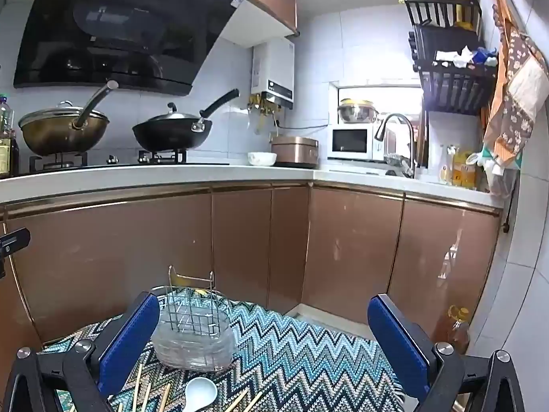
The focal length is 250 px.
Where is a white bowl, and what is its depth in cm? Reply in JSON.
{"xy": [257, 158], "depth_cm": 141.9}
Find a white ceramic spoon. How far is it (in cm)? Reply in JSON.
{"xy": [202, 391], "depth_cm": 30.3}
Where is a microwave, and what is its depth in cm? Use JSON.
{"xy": [352, 142], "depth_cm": 148.6}
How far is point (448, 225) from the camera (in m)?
0.775
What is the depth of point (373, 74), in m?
1.325
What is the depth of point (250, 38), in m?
1.214
